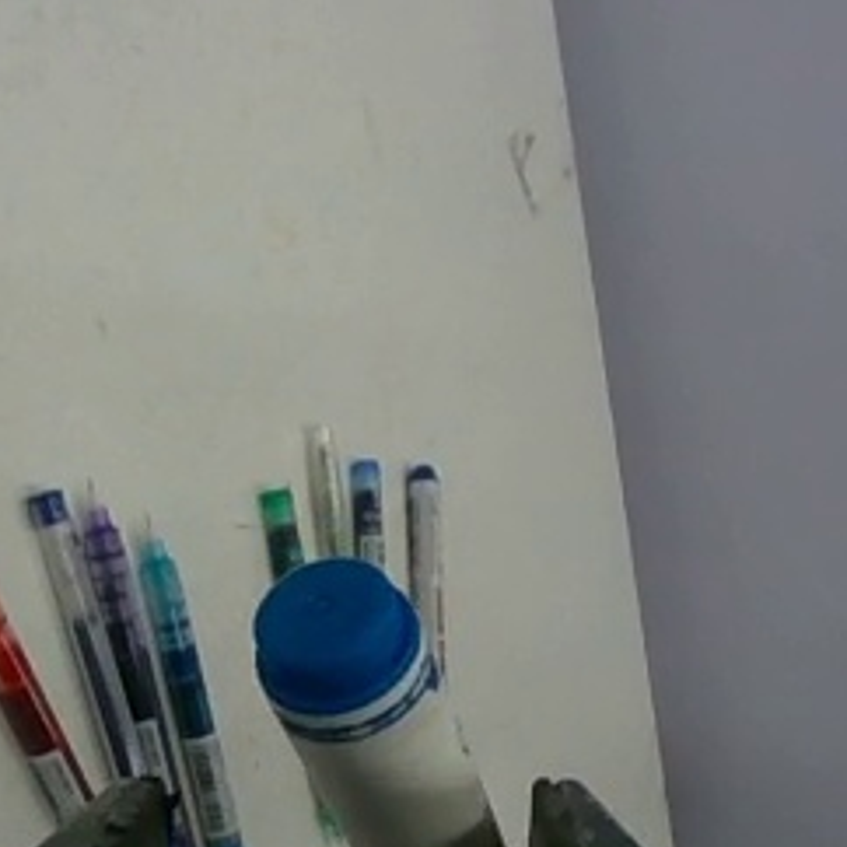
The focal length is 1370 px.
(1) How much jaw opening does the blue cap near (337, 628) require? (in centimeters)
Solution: 1.5 cm
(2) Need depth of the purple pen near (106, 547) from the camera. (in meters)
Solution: 0.359 m
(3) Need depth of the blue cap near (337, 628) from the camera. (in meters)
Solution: 0.122 m
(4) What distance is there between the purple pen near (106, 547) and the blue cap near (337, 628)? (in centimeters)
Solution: 24.9 cm
